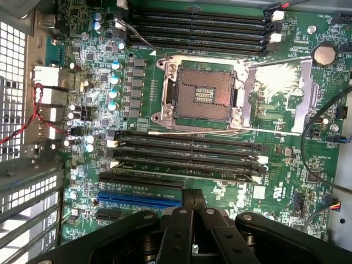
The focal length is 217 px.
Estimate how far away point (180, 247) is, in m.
0.075
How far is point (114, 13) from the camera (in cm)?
22.1
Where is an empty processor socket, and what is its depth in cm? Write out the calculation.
Pixel: (200, 93)
Opposite edges: (175, 92), (236, 97)
Size in the image = √((236 - 175)² + (97 - 92)²) = 61 px
Actual size ≈ 6.1 cm
Distance = focal length · actual size / size in the image = 217 · 6.1 / 61 = 21.7 cm
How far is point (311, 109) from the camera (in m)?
0.158
